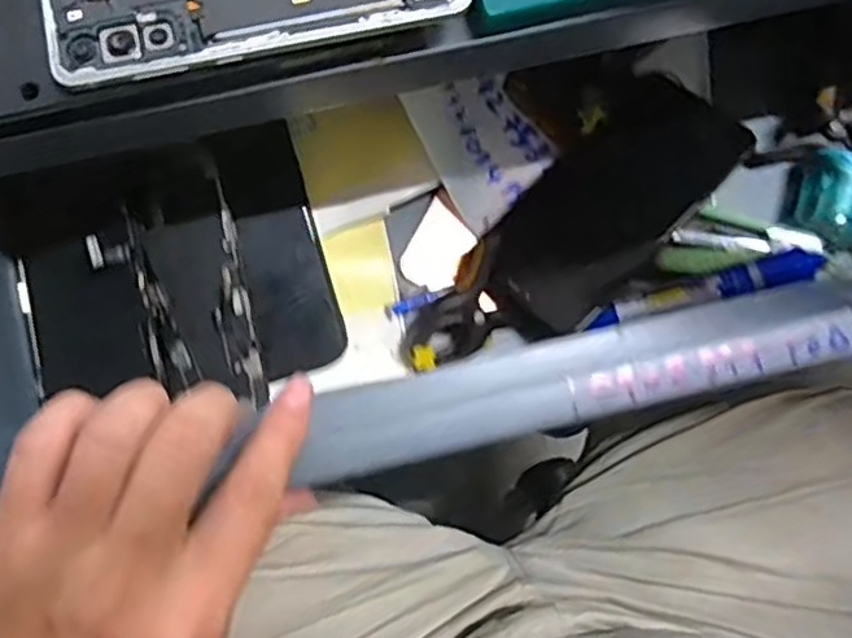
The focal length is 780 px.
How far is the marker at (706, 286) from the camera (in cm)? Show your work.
Edge pixels: (597, 314), (828, 260)
Actual size across the line of sight ≈ 12.6 cm
Size in the image = √((828 − 597)² + (314 − 260)²) = 237 px
Distance from the camera = focal length × actual size ÷ size in the image = 780 × 12.6 ÷ 237 = 41.5 cm
